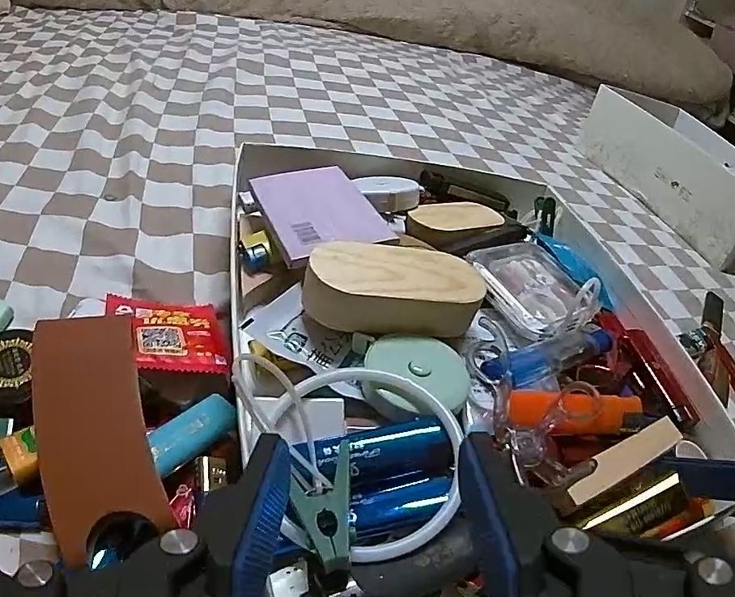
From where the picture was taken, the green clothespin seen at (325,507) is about 0.154 m away.
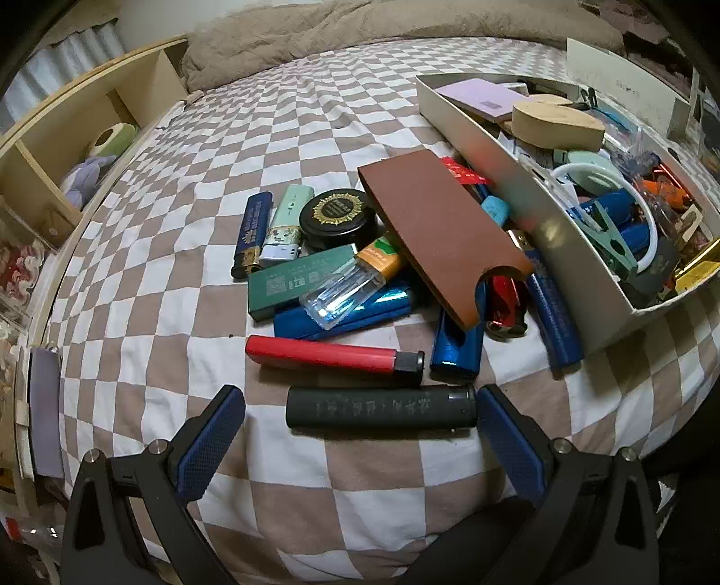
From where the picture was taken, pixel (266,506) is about 0.097 m away.
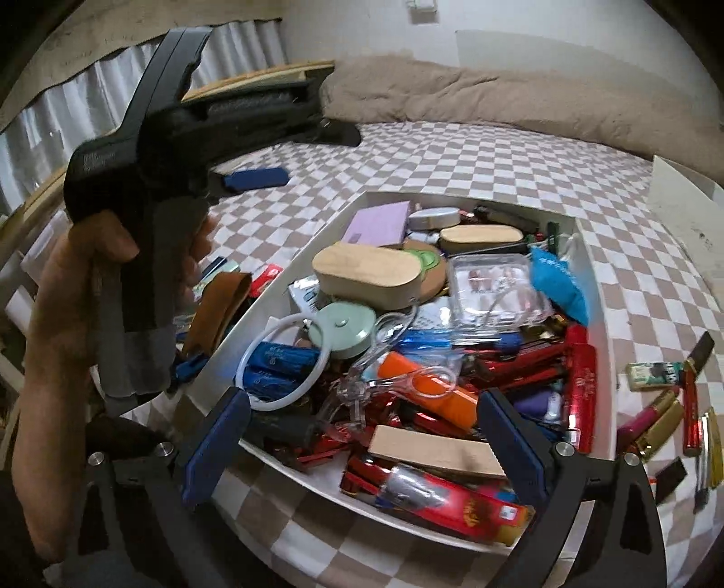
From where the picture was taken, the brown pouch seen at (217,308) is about 0.240 m away.
